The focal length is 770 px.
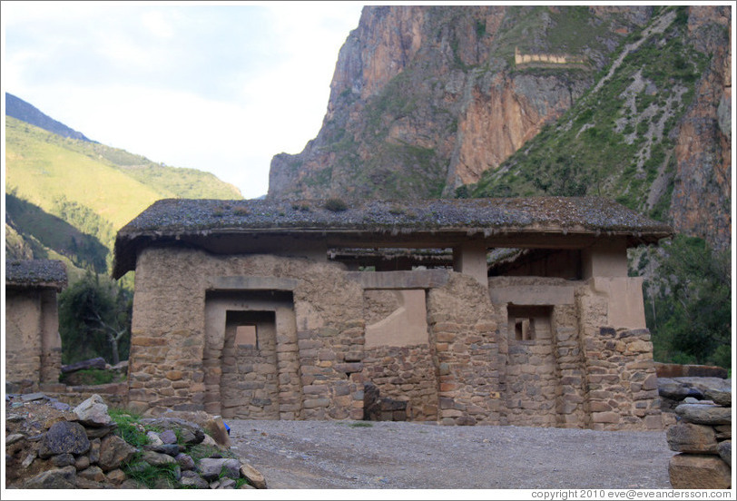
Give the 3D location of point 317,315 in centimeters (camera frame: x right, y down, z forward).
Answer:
(-98, 124, 1471)

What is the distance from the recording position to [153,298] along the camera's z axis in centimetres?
1432

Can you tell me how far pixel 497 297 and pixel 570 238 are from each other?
1.91 m

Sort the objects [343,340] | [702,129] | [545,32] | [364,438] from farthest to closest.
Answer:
[545,32], [702,129], [343,340], [364,438]

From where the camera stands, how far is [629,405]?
49.2 ft

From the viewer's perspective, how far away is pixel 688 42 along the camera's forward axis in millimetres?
61094

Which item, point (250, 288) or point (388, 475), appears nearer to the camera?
point (388, 475)

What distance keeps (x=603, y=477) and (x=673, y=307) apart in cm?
3077

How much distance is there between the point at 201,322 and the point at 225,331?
87 cm

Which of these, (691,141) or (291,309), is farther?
(691,141)

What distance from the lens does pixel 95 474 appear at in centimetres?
670

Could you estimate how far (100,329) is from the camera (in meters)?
37.5

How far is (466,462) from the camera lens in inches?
387

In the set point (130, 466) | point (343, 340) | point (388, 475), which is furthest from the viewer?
point (343, 340)

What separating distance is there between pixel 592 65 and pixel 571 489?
7175cm

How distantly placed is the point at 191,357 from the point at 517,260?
8693 mm

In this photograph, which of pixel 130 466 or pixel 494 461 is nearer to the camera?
pixel 130 466

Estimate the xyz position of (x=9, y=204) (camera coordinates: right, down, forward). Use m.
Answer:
(-33.08, -4.22, 70.75)

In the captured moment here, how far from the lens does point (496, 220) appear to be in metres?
15.0

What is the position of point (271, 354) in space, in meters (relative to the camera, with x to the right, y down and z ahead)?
(-1.92, 2.06, 15.25)

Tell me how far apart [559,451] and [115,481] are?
6.36m

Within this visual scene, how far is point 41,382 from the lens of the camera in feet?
64.7

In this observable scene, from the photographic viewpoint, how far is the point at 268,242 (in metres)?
15.2
